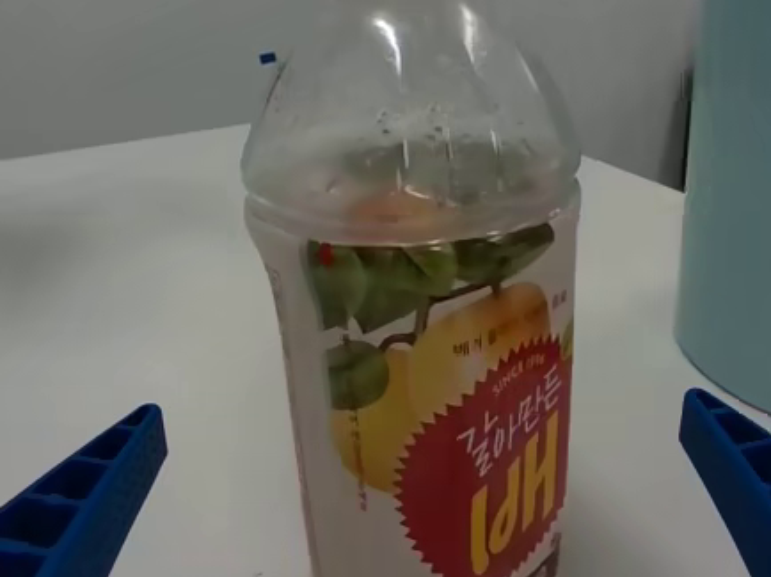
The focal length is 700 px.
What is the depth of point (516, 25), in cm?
150.6
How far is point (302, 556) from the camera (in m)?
0.231
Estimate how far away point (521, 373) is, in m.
0.134
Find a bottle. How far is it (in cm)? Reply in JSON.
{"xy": [427, 357], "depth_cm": 12.2}
